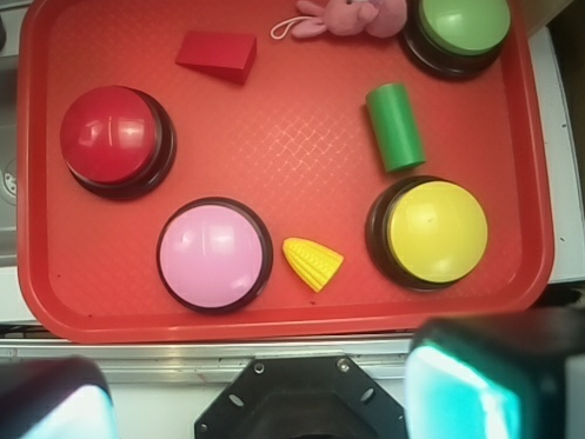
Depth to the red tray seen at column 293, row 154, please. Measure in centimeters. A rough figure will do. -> 31 cm.
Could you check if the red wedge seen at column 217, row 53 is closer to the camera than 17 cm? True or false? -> False.
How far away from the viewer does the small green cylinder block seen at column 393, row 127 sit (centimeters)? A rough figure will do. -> 29 cm.
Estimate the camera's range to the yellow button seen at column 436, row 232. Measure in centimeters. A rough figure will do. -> 27 cm.
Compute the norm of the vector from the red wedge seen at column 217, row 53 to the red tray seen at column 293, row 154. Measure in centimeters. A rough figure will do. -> 10 cm.
